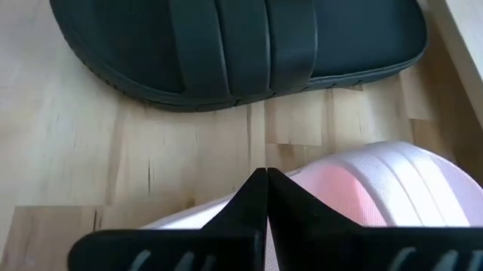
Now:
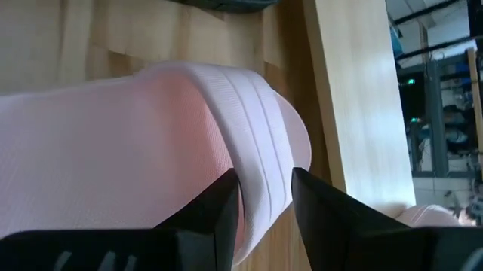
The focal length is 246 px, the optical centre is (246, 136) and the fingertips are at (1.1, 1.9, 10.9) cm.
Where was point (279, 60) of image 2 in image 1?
[426, 112]
